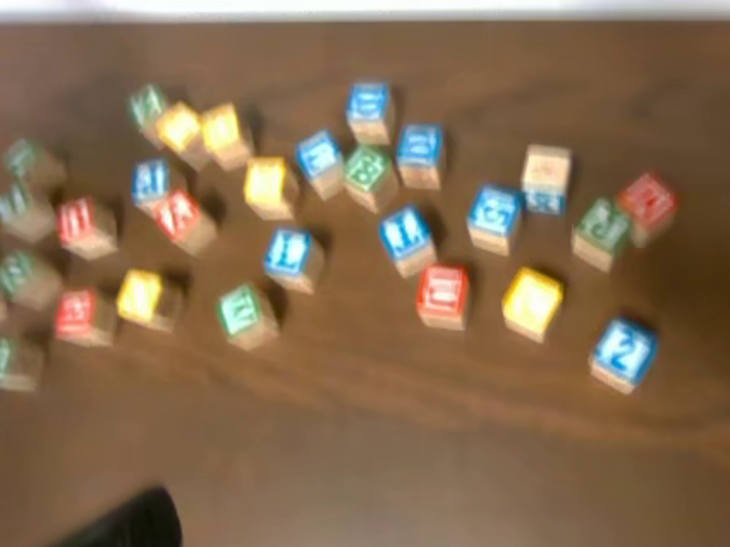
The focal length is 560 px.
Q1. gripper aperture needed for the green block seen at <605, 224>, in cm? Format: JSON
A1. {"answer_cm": 3.4}

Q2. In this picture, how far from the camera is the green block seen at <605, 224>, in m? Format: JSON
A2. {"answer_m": 0.380}

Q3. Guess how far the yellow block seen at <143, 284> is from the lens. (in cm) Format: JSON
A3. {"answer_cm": 42.0}

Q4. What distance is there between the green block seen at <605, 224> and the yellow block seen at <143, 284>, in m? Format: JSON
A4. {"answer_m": 0.342}

